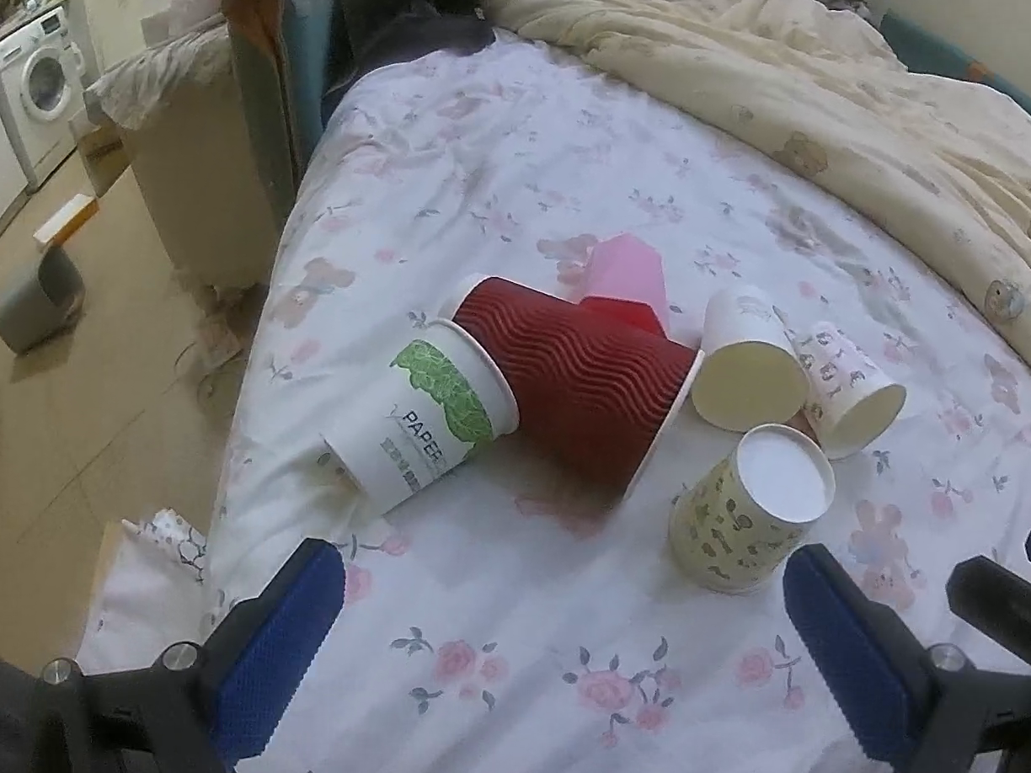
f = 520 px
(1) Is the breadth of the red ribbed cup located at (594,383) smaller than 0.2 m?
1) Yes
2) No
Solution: 1
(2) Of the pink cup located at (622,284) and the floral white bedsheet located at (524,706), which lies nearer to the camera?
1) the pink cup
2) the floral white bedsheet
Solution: 2
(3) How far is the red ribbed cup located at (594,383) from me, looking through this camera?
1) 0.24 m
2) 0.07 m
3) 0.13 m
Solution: 1
